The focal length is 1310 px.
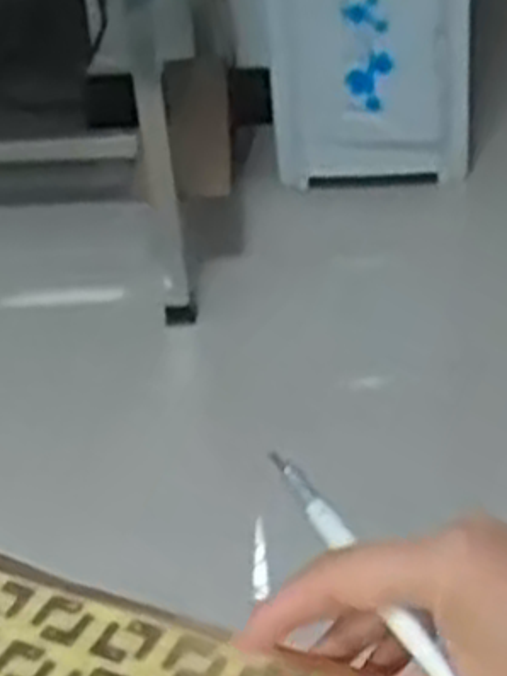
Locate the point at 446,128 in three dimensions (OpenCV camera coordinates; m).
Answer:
(0.254, -0.275, 1.710)

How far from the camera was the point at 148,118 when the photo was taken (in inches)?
58.45

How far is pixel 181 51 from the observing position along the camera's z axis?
1.919m

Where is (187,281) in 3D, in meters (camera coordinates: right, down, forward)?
(-0.078, -0.067, 1.575)

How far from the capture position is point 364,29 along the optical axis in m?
1.651

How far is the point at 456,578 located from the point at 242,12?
145.0 centimetres

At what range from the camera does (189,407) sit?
1.622 metres

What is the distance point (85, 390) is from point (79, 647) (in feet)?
3.900

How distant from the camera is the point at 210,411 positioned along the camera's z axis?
1620 millimetres

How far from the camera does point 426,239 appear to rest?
1803mm

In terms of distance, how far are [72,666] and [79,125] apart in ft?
5.667

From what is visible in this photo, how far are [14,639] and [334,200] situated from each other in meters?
1.372

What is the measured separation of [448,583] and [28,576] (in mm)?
191

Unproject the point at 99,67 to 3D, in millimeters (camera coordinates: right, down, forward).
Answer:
(-223, -394, 1925)

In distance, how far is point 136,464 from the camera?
66.39 inches

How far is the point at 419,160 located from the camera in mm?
1756

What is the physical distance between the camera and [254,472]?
1.651m
